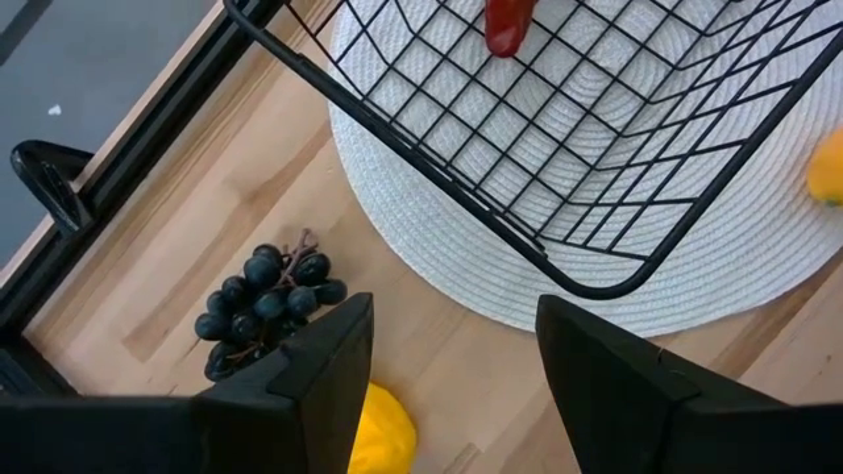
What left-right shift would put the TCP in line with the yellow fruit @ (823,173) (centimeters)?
Approximately 22.4 centimeters to the right.
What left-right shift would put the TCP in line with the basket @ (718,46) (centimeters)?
Approximately 18.1 centimeters to the right.
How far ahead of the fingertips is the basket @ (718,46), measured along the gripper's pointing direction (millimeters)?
207 millimeters from the fingertips.
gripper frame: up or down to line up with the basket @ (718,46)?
The gripper should go up.
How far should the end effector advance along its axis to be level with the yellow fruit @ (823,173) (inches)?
It's 6.0 inches.
